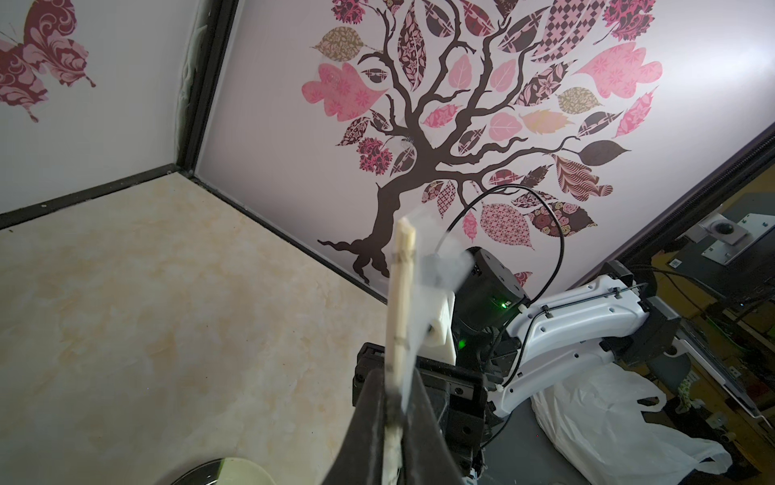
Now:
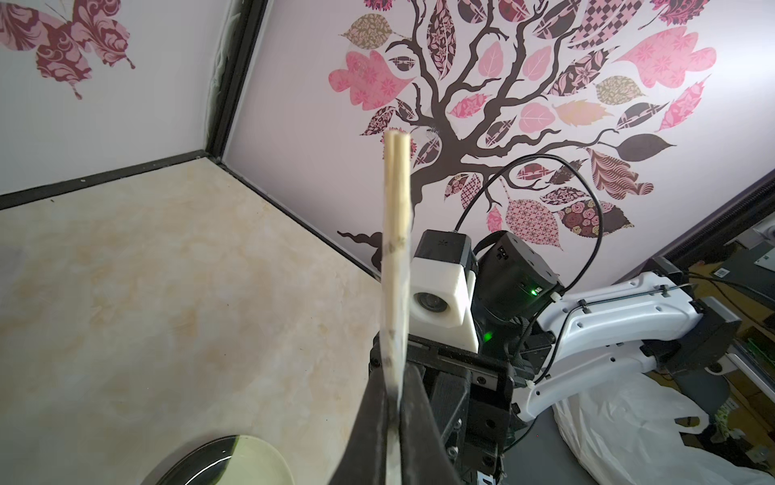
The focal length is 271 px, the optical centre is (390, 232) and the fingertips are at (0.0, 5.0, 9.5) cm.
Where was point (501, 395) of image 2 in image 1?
[477, 403]
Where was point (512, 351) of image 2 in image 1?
[484, 358]
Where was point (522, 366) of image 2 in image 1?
[493, 372]
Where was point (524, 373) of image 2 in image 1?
[494, 377]
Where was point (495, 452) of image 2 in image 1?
[471, 455]
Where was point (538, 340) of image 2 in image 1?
[506, 346]
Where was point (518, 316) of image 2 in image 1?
[489, 326]
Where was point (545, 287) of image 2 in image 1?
[514, 300]
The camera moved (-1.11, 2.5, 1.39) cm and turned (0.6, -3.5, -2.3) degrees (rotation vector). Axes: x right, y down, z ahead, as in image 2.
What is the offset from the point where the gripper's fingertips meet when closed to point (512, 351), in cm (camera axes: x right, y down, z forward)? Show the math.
Same point in image 1: (484, 358)
Lens distortion: small
With the camera's turn undone = (484, 358) rotated by (-0.6, 3.5, 2.3) degrees = (498, 369)
Disparity in y = 369 - 351 = 18 px
Pixels from centre = 369 - 232 = 137 px
Depth = (focal length · move down - pixels from centre · move ahead) / disparity = (271 · 2.5 - 137 · 1.39) / 18 = (677.5 - 190.43) / 18 = 487.07 / 18 = 27.1 cm
Right of the camera ≈ 12.3 cm
Down from the camera ≈ 11.1 cm
Offset = (right, down, depth) - fingertips = (12.3, 11.1, 27.1) - (0.0, 5.0, 9.5) = (12.3, 6.1, 17.6) cm
Would the fingertips close on that exact spot? no
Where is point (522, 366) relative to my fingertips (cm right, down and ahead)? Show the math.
Same point in image 1: (493, 372)
Lens distortion: small, but non-square pixels can throw off triangulation
Estimated depth ≈ 27.3 cm
Right of the camera ≈ 13.4 cm
Down from the camera ≈ 12.6 cm
Offset = (right, down, depth) - fingertips = (13.4, 12.6, 27.3) - (0.0, 5.0, 9.5) = (13.4, 7.6, 17.8) cm
Would the fingertips close on that exact spot? no
